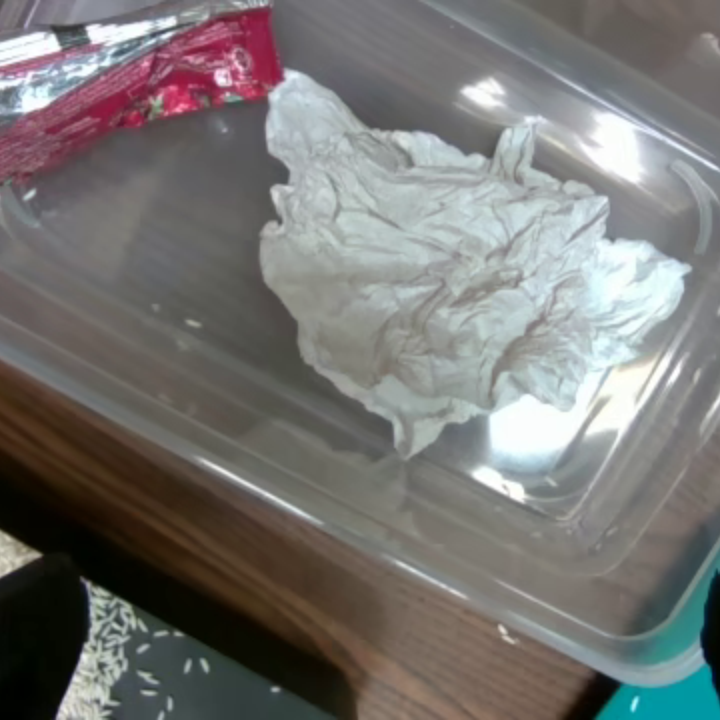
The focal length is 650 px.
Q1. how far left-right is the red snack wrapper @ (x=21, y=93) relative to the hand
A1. left 13 centimeters

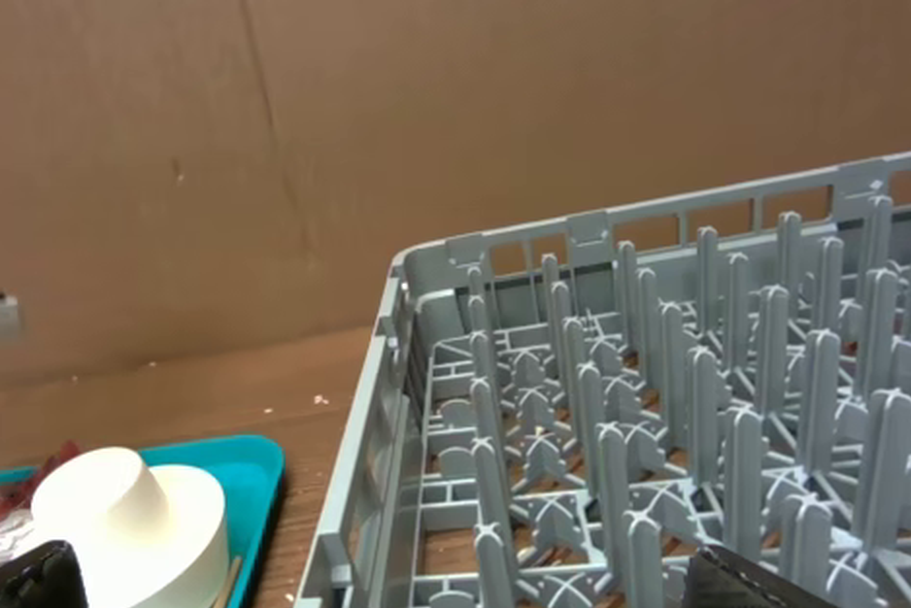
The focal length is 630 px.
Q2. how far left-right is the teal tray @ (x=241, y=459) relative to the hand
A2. left 11 centimeters

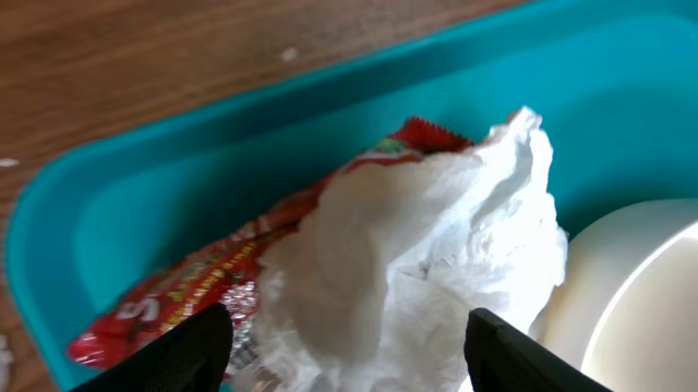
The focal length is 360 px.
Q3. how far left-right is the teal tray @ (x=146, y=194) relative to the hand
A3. left 8 centimeters

